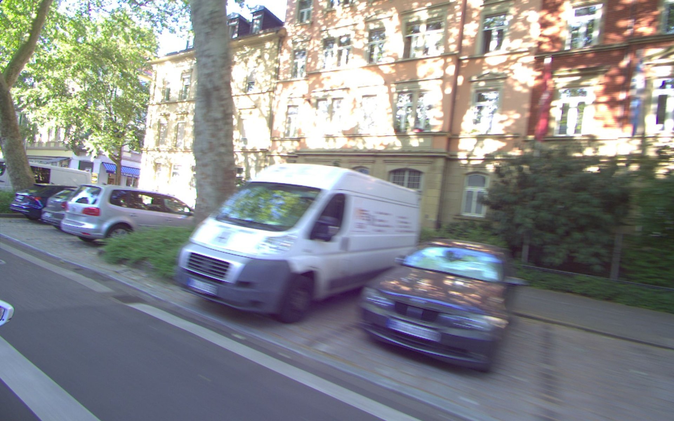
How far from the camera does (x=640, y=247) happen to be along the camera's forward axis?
33.2ft

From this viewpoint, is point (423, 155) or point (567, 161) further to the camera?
point (423, 155)

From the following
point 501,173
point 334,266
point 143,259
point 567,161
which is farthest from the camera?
point 501,173

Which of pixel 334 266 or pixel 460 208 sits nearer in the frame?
pixel 334 266

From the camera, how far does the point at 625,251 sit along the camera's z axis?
34.3ft

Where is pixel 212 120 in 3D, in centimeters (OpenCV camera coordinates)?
(-283, -216, 781)

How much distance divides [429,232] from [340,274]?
7.97m

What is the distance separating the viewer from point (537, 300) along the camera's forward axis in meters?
9.10

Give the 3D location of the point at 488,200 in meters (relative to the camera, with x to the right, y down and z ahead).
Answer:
(6.04, -0.77, 13.92)

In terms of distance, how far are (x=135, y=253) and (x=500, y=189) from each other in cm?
1144

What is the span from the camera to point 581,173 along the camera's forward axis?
37.3 feet

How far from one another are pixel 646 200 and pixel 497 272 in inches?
260

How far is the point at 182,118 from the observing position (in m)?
27.2

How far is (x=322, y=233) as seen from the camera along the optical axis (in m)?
5.06

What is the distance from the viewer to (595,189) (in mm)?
10101

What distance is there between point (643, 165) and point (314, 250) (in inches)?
419

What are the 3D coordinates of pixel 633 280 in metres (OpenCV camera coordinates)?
(9.75, 1.92, 11.45)

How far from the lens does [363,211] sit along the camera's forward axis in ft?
21.0

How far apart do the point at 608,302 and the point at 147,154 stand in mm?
31820

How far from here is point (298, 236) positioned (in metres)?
4.90

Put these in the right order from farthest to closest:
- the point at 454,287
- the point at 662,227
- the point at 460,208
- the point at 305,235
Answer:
the point at 460,208 > the point at 662,227 > the point at 305,235 > the point at 454,287

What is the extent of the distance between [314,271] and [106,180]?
41.9 m

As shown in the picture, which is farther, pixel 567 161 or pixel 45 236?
pixel 567 161
